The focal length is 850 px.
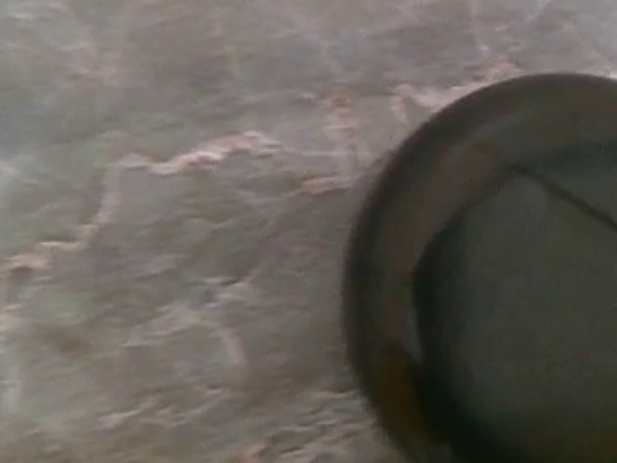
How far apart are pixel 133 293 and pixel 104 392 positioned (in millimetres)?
11

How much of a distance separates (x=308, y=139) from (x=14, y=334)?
0.039m

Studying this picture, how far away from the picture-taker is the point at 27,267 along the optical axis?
0.326ft

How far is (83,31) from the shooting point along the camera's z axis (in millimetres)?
101

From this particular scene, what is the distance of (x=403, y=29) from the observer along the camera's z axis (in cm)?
10.4

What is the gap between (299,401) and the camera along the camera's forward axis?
3.99 inches

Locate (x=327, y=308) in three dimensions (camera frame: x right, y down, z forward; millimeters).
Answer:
(3, 9, 102)

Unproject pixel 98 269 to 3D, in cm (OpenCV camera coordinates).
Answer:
(-2.3, 0.4, 10.0)

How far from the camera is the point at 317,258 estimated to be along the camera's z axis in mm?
102

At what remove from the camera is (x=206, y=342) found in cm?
10.1

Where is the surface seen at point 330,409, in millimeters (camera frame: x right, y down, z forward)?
(3, 21, 102)

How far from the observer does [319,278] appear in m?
0.102

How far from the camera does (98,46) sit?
0.101 metres

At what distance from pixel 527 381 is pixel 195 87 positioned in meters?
0.051

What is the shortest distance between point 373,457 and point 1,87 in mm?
60

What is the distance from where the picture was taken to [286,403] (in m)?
0.101

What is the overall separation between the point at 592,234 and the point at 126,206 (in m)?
0.052

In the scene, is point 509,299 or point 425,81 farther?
point 425,81

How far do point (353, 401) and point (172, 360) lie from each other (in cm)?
2.2

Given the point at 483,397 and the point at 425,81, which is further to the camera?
the point at 425,81
